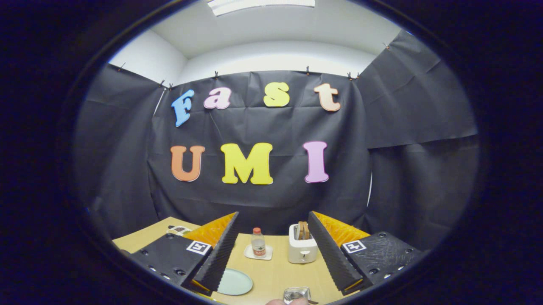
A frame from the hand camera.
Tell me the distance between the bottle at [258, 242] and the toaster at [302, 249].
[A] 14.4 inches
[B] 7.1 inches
B
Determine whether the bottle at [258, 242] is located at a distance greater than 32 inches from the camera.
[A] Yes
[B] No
B
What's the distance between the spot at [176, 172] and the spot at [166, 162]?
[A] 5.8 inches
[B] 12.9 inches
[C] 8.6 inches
A
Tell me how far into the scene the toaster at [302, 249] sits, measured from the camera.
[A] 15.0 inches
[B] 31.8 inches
A
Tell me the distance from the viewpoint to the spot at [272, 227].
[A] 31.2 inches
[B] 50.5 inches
A
